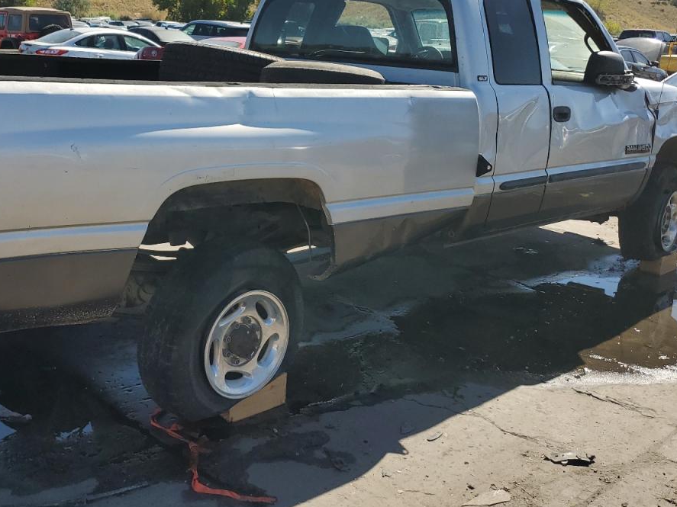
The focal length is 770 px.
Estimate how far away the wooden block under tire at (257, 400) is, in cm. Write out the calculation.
Edges: (224, 419), (287, 377)
Physical size ≈ 35.9 cm
Size in pixels = √((287 − 224)² + (419 − 377)²) = 76 px
Depth = focal length × physical size / size in pixels = 770 × 35.9 / 76 = 363.7 cm
